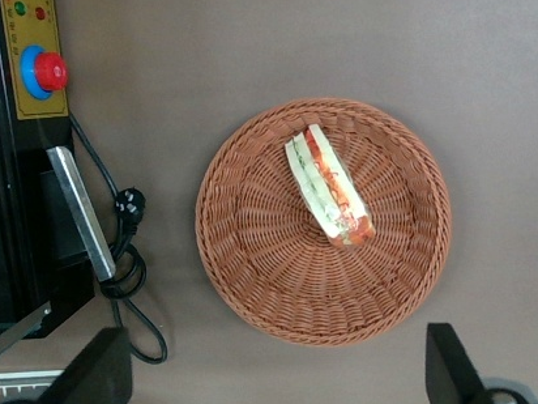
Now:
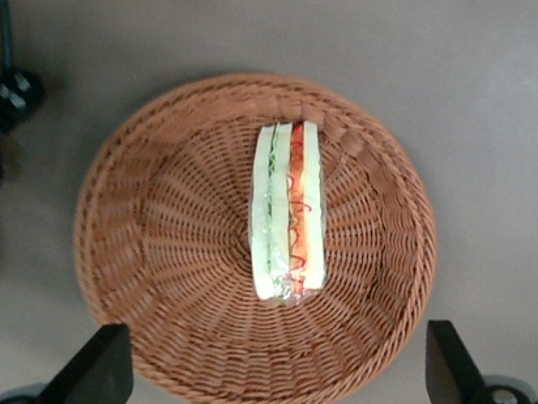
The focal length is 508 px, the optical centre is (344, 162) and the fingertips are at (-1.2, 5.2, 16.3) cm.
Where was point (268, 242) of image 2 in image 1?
[320, 203]
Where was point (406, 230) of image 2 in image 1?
[410, 159]
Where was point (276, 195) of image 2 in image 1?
[312, 177]
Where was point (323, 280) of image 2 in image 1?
[376, 222]
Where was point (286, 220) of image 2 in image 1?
[326, 187]
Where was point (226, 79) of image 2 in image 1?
[247, 124]
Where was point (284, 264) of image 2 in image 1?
[336, 210]
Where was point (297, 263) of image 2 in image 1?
[344, 207]
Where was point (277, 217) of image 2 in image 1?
[319, 188]
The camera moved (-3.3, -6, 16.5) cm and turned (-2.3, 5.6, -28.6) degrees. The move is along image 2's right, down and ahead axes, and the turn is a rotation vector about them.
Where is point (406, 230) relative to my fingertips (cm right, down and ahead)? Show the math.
In image 1: (410, 159)
Lens distortion: small
Without the rotation = (410, 159) rotated by (2.3, -5.6, 28.6) degrees = (360, 159)
Shift in y = 159 - 230 = -71 px
Pixels from centre = 159 - 162 = -3 px
Depth = (focal length · move down - pixels from centre · move ahead) / shift = (508 · (-6) - (-3) · 16.5) / (-71) = (-3048 - (-49.5)) / (-71) = -2998.5 / (-71) = 42.2 cm
Right of the camera = (x - centre x) · depth / focal length = (406 - 344) · 42.2 / 508 = 5.2 cm
Down from the camera = (y - centre y) · depth / focal length = (230 - 162) · 42.2 / 508 = 5.6 cm
From the fingertips = (right, down, depth) - fingertips = (5.2, 5.6, 42.2) - (-1.2, 5.2, 16.3) = (6.4, 0.4, 25.9) cm
Between the fingers? no
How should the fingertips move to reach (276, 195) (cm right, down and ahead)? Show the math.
In image 1: (312, 177)
Lens distortion: small
Without the rotation = (312, 177) rotated by (2.3, -5.6, 28.6) degrees = (265, 128)
Shift in y = 128 - 195 = -67 px
Pixels from centre = 128 - 162 = -34 px
Depth = (focal length · move down - pixels from centre · move ahead) / shift = (508 · (-6) - (-34) · 16.5) / (-67) = (-3048 - (-561)) / (-67) = -2487 / (-67) = 37.1 cm
Right of the camera = (x - centre x) · depth / focal length = (276 - 344) · 37.1 / 508 = -5.0 cm
Down from the camera = (y - centre y) · depth / focal length = (195 - 162) · 37.1 / 508 = 2.4 cm
From the fingertips = (right, down, depth) - fingertips = (-5.0, 2.4, 37.1) - (-1.2, 5.2, 16.3) = (-3.8, -2.8, 20.8) cm
Between the fingers? no
